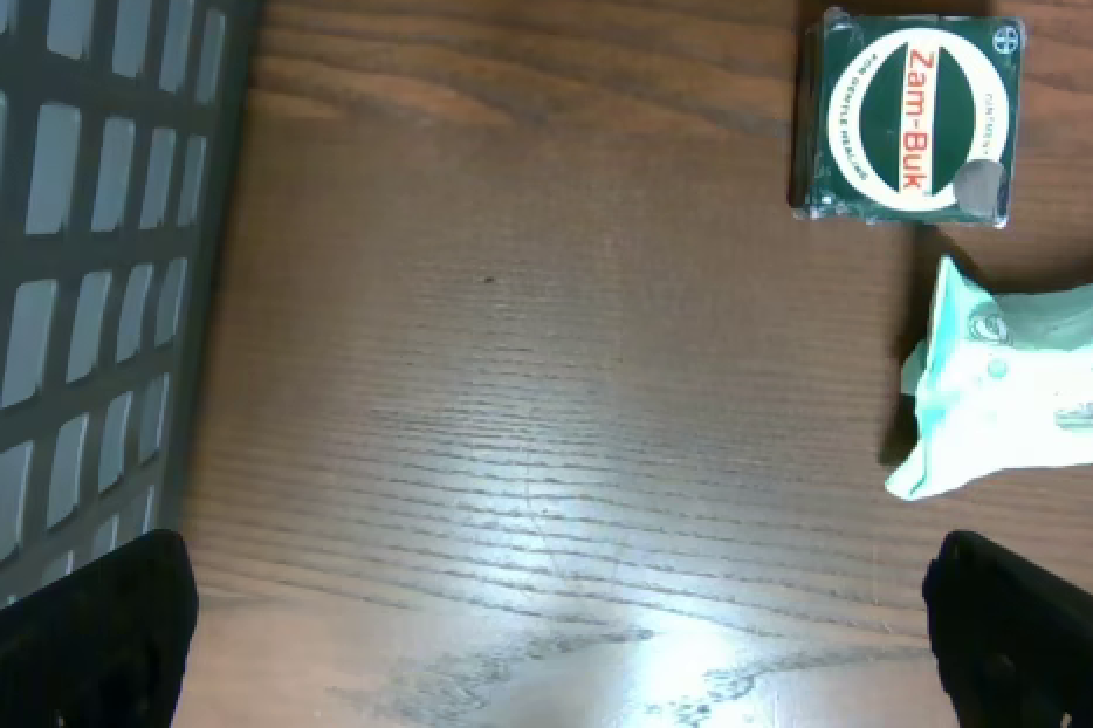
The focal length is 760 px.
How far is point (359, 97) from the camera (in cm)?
26.7
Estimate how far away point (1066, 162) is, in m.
0.254
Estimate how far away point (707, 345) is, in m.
0.268
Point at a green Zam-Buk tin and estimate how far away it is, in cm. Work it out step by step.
Location: (909, 92)
Edges: (905, 218), (913, 16)
Size in the image = sqrt((913 - 905)**2 + (218 - 16)**2) = 202 px
Actual size ~ 6.1 cm
Depth = focal length * actual size / size in the image = 760 * 6.1 / 202 = 23.0 cm
